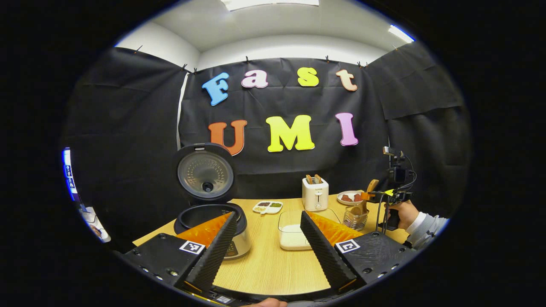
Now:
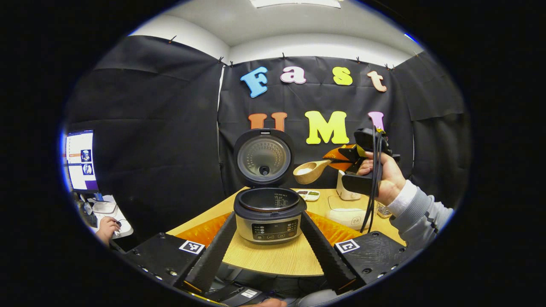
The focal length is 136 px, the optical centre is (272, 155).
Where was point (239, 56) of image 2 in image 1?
[207, 62]
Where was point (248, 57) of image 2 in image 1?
[215, 63]
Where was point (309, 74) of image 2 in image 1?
[272, 77]
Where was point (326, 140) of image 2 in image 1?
[289, 147]
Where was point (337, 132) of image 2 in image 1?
[301, 137]
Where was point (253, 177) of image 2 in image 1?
[198, 193]
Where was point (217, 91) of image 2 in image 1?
[178, 101]
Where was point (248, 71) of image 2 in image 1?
[210, 78]
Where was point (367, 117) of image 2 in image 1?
[335, 119]
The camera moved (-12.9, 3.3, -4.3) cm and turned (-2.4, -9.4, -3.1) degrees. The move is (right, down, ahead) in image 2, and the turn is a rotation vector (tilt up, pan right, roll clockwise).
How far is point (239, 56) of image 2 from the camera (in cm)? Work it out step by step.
In image 1: (207, 62)
Lens distortion: too large to triangulate
Depth by eye ≈ 108.4 cm
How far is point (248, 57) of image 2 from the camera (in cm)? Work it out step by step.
In image 1: (215, 63)
Lens distortion: too large to triangulate
Depth by eye ≈ 106.0 cm
